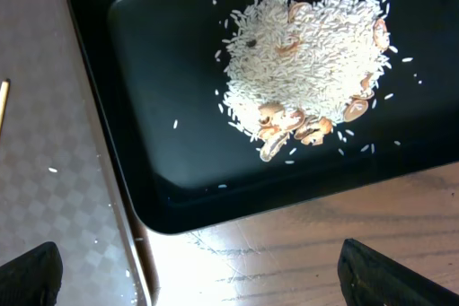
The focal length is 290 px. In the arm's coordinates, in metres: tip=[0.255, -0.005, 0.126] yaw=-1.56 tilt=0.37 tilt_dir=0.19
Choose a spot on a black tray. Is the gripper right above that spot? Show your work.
Black tray: pixel (152, 44)
Going straight down, the gripper lands at: (206, 192)
Gap right in the picture ≈ -0.043 m
Gap up in the picture ≈ 0.114 m
Picture right, in the arm's axes = (cos(yaw), sin(yaw)) = (cos(-1.56), sin(-1.56)) = (0.011, -1.000)
Picture up, in the arm's axes = (-sin(yaw), cos(yaw)) = (1.000, 0.011)
Move = gap right · picture right + gap up · picture up = -0.043 · (0.011, -1.000) + 0.114 · (1.000, 0.011) = (0.114, 0.044) m
New position = tip + move = (0.255, -0.005) + (0.114, 0.044) = (0.369, 0.039) m
Length of the move = √(0.114² + 0.044²) = 0.122 m
Lined up (within 0.02 m)? 0.122 ≥ 0.02, so no
